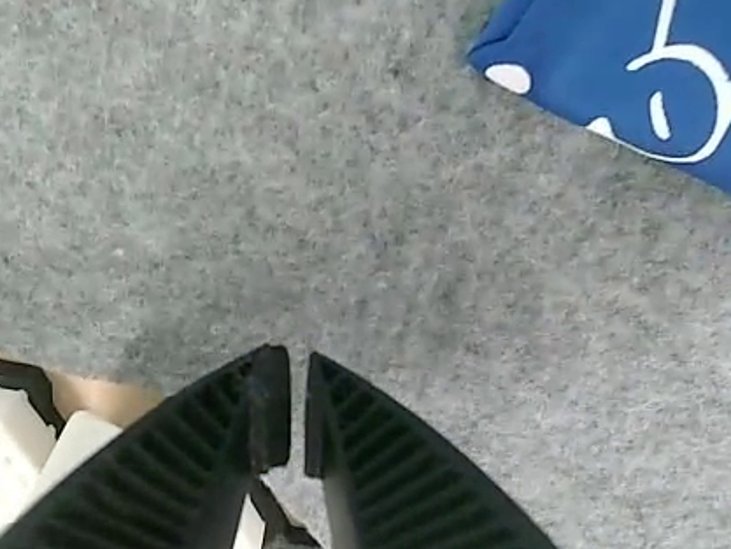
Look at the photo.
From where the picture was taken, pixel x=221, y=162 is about 0.197 m away.
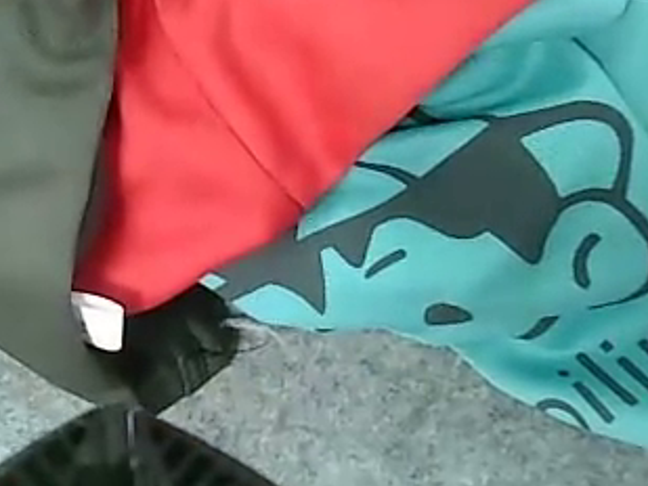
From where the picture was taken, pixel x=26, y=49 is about 0.174 m away.
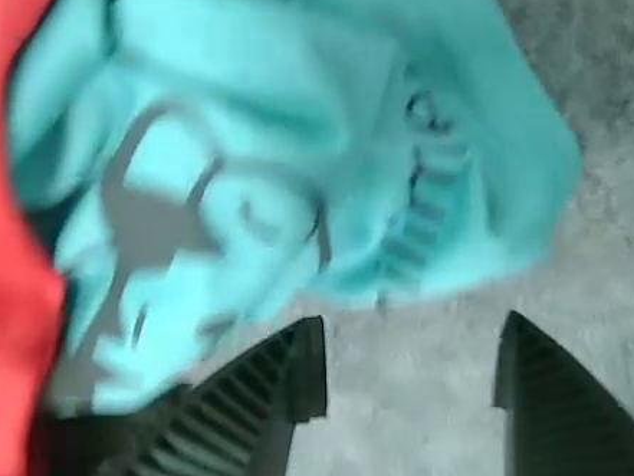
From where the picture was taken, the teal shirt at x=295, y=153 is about 0.127 m away.
